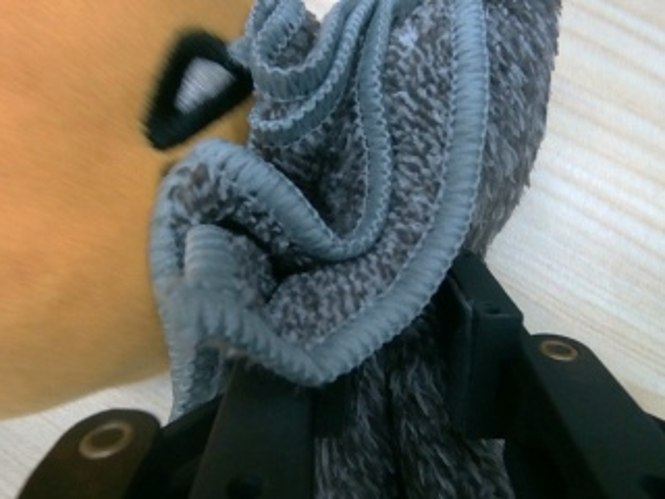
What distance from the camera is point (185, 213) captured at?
8.0 cm

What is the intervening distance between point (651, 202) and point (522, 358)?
0.372ft

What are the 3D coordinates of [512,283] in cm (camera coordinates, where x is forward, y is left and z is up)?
(13.8, -5.6, -1.1)

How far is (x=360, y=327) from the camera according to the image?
0.251 feet

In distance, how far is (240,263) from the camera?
8.0cm

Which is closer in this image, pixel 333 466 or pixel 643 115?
pixel 333 466

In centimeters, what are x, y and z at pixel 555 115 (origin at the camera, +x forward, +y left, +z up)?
(15.0, -7.6, 4.6)

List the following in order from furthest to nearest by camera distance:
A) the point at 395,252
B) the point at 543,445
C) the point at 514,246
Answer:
1. the point at 514,246
2. the point at 395,252
3. the point at 543,445

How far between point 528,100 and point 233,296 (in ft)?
0.236

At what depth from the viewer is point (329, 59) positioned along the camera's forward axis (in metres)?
0.085

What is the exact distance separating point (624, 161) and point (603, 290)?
4.5cm

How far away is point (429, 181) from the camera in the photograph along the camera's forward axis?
0.084m

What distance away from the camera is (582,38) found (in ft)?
0.515

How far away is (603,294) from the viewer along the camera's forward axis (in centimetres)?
13.8

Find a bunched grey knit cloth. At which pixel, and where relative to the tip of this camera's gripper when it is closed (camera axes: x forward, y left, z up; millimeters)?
[368, 188], offset (-28, 6, 20)

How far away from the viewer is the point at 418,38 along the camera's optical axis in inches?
3.37
